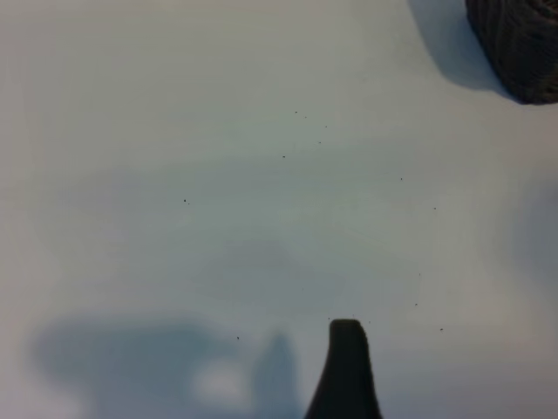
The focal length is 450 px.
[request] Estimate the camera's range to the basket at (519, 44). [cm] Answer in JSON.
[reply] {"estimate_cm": 37.9}
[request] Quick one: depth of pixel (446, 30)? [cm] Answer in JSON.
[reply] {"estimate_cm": 48.8}
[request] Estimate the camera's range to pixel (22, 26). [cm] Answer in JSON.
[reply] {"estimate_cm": 47.0}
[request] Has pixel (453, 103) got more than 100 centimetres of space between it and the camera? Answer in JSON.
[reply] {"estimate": false}
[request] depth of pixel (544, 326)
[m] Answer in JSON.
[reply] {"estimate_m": 0.311}
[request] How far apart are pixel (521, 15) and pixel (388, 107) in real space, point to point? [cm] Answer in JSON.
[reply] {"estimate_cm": 12.6}
